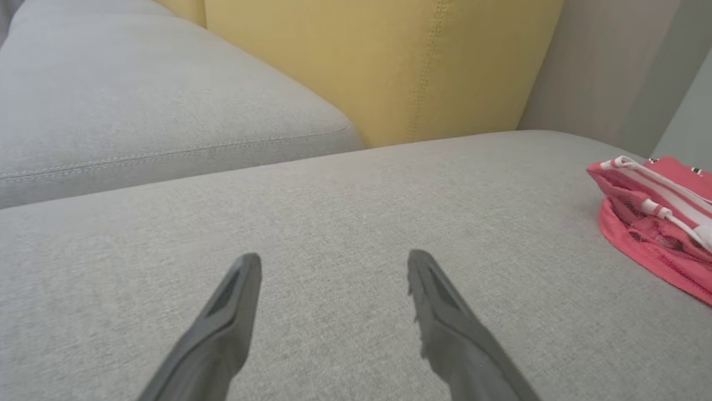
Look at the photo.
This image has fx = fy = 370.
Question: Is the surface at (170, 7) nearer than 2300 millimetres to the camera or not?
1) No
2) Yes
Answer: 2)

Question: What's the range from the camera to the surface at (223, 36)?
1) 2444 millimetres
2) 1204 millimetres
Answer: 2)

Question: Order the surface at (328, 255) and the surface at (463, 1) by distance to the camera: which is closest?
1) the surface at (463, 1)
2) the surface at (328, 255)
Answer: 2)

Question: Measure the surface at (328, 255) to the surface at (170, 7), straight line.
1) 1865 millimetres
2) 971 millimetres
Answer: 1)

